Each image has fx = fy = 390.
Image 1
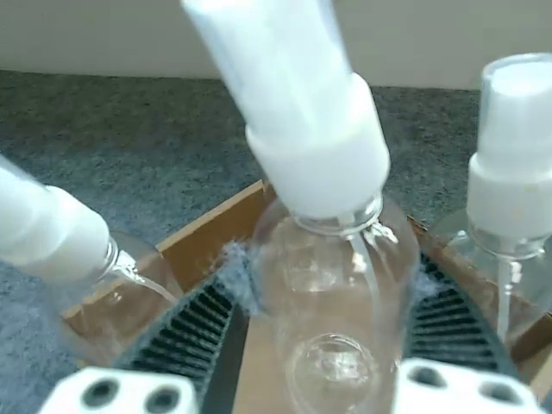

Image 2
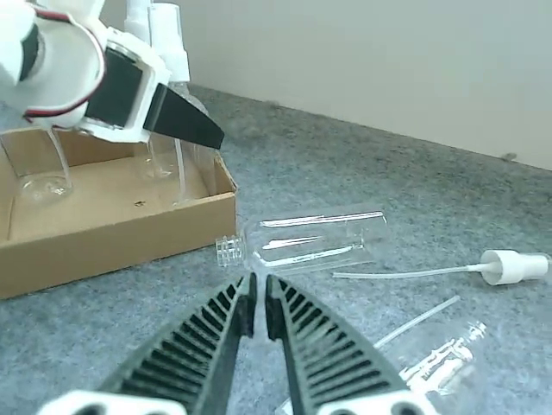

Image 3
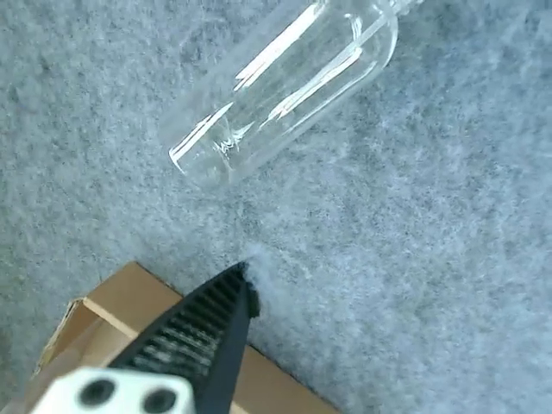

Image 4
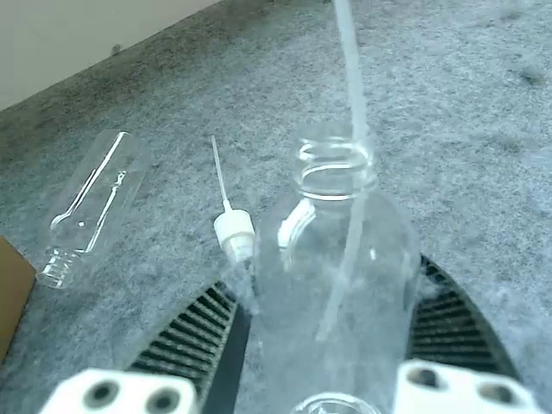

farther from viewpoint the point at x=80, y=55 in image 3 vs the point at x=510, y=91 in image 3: point at x=80, y=55 in image 3
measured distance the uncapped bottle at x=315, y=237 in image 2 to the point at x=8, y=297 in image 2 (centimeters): 20.0
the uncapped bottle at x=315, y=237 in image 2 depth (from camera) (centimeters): 29.1
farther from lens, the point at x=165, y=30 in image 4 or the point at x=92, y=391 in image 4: point at x=165, y=30 in image 4
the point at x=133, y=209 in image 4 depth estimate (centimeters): 27.5
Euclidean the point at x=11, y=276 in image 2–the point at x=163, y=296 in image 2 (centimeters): 8.6
